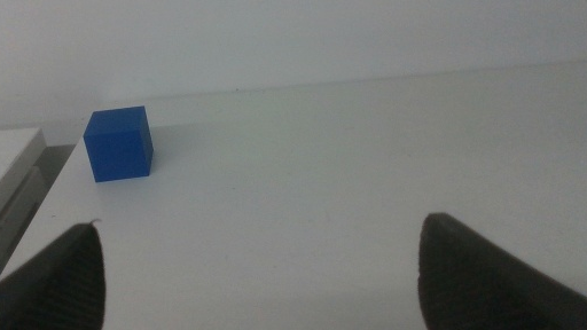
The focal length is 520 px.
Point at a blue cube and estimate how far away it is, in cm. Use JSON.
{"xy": [118, 140], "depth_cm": 46.6}
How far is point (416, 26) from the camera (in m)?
0.606
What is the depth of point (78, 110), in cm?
65.4
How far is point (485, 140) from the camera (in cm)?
48.8
